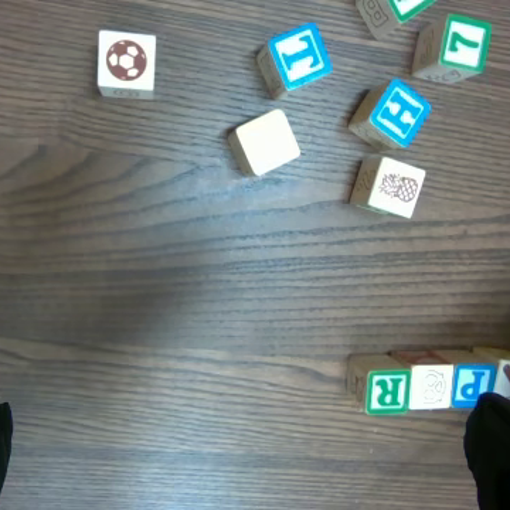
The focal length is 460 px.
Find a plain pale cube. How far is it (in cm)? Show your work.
Location: (262, 139)
Edge pixels: (253, 121), (275, 167)
Size in the image = √((275 - 253)² + (167 - 121)²) = 51 px
Actual size ≈ 2.9 cm
Depth = focal length × actual size / size in the image = 460 × 2.9 / 51 = 26.2 cm
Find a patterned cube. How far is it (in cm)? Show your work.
Location: (293, 58)
Edge pixels: (283, 34), (304, 84)
Size in the image = √((304 - 283)² + (84 - 34)²) = 54 px
Actual size ≈ 3.0 cm
Depth = focal length × actual size / size in the image = 460 × 3.0 / 54 = 25.6 cm
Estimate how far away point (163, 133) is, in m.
0.29
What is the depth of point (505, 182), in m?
0.32
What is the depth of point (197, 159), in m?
0.29
